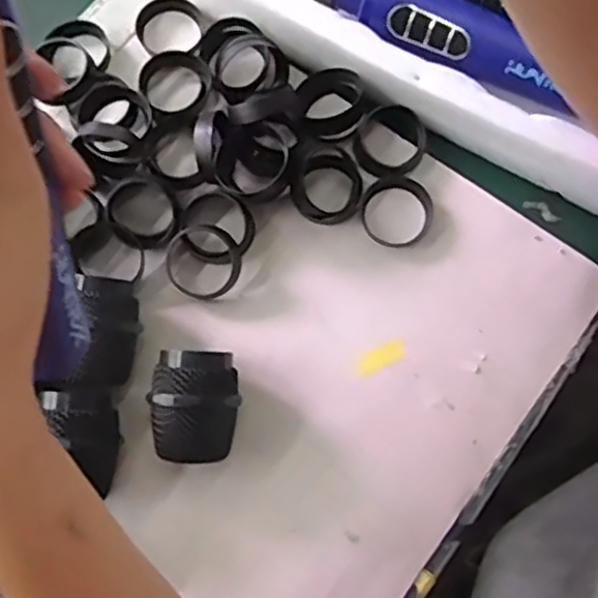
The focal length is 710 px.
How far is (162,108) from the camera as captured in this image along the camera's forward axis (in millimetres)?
462

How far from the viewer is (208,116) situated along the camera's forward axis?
1.379 ft

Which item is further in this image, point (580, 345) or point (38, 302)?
point (580, 345)

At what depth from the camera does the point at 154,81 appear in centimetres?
46.6

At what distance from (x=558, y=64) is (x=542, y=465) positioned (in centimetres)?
34.1

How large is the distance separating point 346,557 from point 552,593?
0.143m

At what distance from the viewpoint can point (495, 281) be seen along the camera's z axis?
426mm

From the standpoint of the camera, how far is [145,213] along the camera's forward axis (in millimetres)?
438

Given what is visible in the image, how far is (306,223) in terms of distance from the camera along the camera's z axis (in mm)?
437

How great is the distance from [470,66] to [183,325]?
0.229 m

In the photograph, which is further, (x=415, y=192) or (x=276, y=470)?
(x=415, y=192)

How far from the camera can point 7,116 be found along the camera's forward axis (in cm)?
17.7

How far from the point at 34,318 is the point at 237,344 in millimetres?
218

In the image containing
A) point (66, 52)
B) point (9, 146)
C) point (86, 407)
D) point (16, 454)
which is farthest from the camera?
point (66, 52)

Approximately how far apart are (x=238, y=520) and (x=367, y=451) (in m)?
0.081

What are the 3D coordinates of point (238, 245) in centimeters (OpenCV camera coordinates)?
(-3.6, -3.1, 42.2)

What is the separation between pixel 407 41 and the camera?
42.7 centimetres

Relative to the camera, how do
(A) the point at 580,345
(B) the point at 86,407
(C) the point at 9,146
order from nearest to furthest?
(C) the point at 9,146, (B) the point at 86,407, (A) the point at 580,345

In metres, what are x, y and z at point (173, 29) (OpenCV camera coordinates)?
(-0.084, -0.180, 0.483)

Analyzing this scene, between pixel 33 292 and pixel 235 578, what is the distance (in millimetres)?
238

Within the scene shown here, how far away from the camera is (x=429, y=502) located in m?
0.388

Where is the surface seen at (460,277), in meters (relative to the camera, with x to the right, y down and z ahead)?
(0.098, -0.013, 0.427)

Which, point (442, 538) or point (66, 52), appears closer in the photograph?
point (442, 538)
